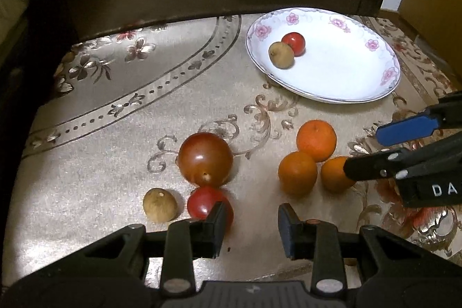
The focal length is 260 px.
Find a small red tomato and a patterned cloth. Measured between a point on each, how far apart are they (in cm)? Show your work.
Small red tomato: at (293, 42), depth ≈ 27.7 cm
Patterned cloth: at (110, 122), depth ≈ 23.5 cm
Gap across the image ≈ 21.3 cm
Depth gap = 27.7 - 23.5 = 4.2 cm
Total distance = sqrt(gap across the image^2 + depth gap^2) = sqrt(21.3^2 + 4.2^2) = 21.7 cm
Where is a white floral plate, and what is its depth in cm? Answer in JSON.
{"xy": [338, 80], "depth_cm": 27.5}
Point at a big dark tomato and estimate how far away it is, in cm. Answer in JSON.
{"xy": [205, 158], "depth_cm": 18.1}
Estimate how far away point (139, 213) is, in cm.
18.6
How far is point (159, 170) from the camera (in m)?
0.210
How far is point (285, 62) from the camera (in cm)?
26.7
